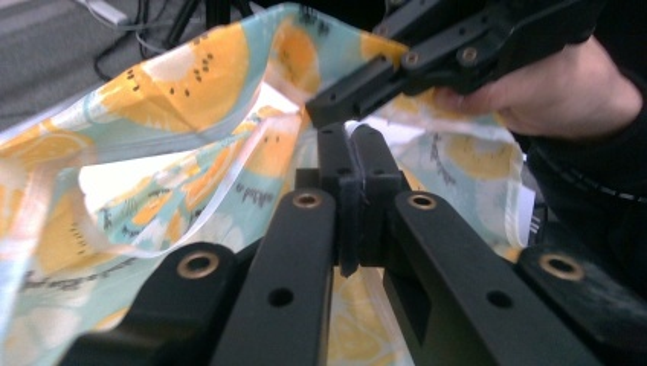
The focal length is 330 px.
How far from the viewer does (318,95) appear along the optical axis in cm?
14.8

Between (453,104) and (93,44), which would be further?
(93,44)

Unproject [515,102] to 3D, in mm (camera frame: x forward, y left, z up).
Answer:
(171, -100, 42)

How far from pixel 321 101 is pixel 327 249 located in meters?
0.094

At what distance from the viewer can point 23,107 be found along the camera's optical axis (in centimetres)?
108.2

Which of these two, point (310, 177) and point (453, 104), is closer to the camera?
point (310, 177)

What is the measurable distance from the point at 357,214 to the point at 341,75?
0.081 meters

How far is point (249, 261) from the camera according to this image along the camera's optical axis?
7.1 centimetres

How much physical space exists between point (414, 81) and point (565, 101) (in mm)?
98

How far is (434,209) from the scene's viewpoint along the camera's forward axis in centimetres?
7.8

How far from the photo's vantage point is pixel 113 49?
4.393ft

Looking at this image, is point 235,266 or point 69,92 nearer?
point 235,266

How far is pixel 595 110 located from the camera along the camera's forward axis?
0.621 ft

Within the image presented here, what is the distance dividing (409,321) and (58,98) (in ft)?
4.773

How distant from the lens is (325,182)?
0.291 ft

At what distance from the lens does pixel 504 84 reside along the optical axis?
0.160 m

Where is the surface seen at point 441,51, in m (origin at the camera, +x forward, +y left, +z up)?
(0.142, -0.051, 0.057)

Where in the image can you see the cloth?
(174, 84)
